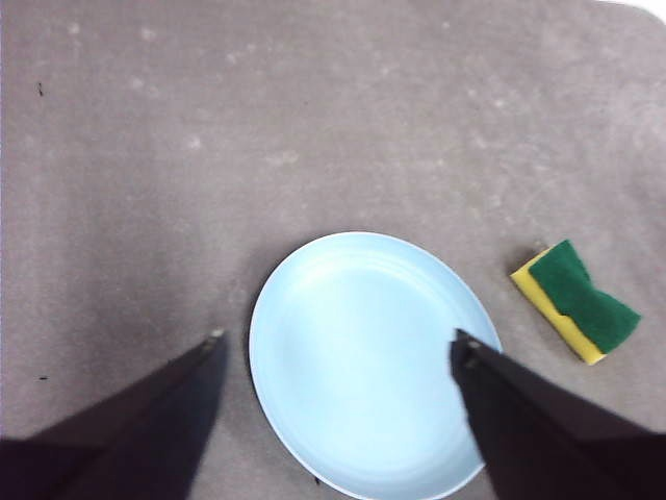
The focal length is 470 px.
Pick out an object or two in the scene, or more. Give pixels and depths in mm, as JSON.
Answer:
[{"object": "plate", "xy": [354, 418], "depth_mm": 339}, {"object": "sponge", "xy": [578, 300], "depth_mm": 421}]

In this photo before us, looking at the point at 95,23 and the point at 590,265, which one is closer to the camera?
the point at 95,23

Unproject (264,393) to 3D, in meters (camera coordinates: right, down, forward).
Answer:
(-0.051, 0.094, 0.314)

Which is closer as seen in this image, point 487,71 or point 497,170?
point 497,170

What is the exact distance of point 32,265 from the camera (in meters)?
0.33

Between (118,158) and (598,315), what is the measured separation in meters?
0.43

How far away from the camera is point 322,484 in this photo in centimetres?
31.4

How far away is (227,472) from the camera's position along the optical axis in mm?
298

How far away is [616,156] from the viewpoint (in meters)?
0.63

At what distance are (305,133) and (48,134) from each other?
8.68 inches

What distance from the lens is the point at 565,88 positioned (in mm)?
683

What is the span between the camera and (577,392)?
1.363ft

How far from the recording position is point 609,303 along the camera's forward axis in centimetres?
41.8

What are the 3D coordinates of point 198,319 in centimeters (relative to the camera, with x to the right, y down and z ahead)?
(-10.3, 4.9, 34.3)

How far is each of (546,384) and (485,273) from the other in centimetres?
37.0

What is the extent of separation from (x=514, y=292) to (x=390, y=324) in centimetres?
14.3

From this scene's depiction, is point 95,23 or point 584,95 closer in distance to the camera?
point 95,23

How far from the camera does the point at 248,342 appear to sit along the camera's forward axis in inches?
13.63
